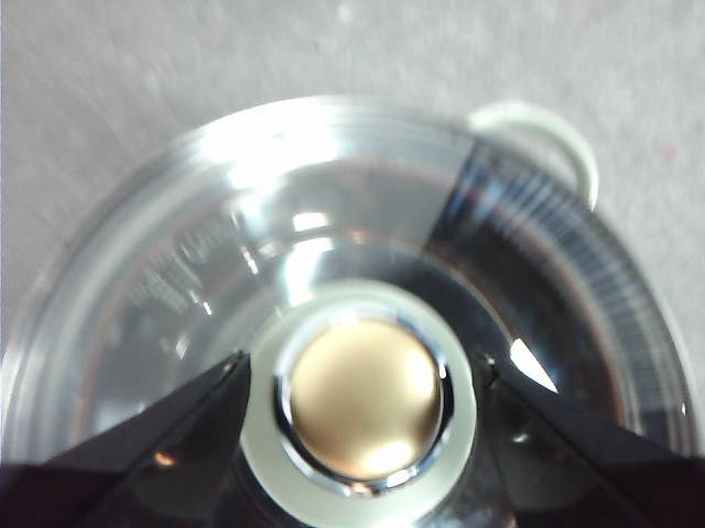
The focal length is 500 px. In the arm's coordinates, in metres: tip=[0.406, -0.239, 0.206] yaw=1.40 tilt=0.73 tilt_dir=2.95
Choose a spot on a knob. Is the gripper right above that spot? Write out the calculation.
Knob: at (362, 399)
Where the gripper would land: (360, 365)
Error right in the picture: about 0.001 m
Error up in the picture: about -0.010 m
Picture right, in the arm's axes = (cos(yaw), sin(yaw)) = (cos(1.40), sin(1.40)) = (0.170, 0.985)
Picture up, in the arm's axes = (-sin(yaw), cos(yaw)) = (-0.985, 0.170)
Move = error right * picture right + error up * picture up = 0.001 * (0.170, 0.985) + (-0.010) * (-0.985, 0.170) = (0.010, -0.001) m
New position = tip + move = (0.406, -0.239) + (0.010, -0.001) = (0.416, -0.240) m
Length of the move = sqrt(0.010^2 + (-0.001)^2) = 0.010 m
Lined up (within 0.02 m)? 0.010 < 0.02, so yes
